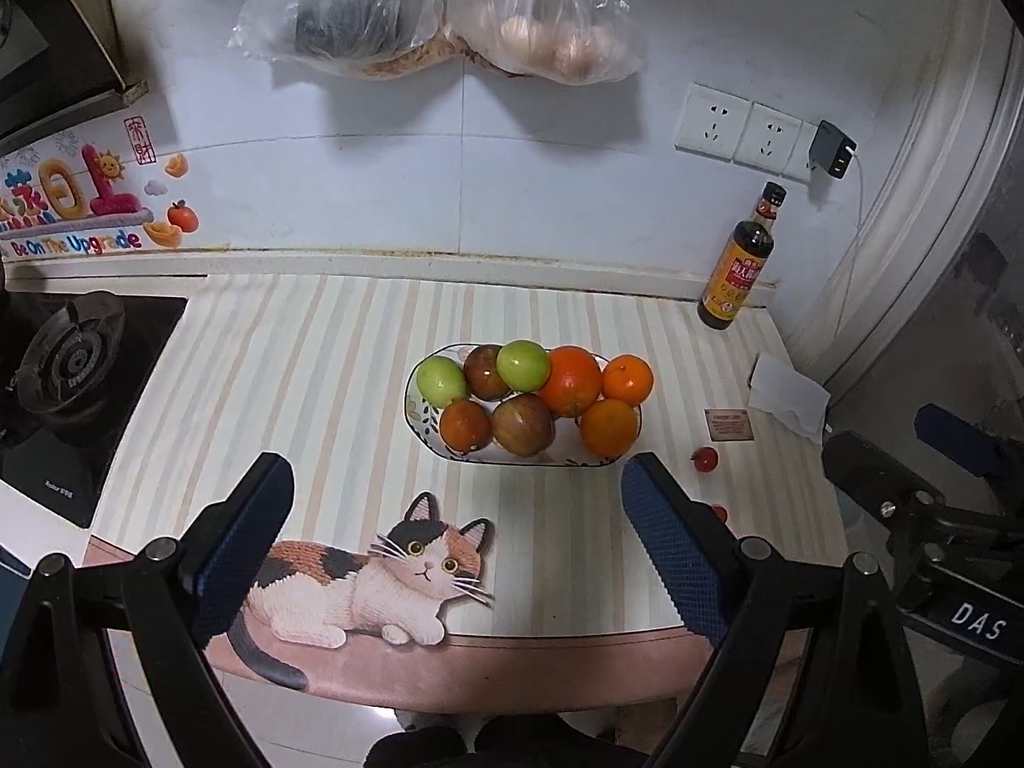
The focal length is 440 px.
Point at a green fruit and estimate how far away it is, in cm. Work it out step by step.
Position in the image: (522, 364)
Opposite edges: (496, 366), (550, 366)
Size in the image = 550 - 496 = 54 px
Real size ≈ 5.7 cm
Distance from the camera = focal length * real size / size in the image = 440 * 5.7 / 54 = 46.4 cm
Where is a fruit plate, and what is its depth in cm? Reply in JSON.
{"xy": [565, 451], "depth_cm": 46.6}
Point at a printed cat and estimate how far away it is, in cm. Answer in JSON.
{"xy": [317, 594], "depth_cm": 36.7}
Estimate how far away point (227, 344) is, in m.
0.568
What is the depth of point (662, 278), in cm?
62.0
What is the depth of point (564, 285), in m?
0.643
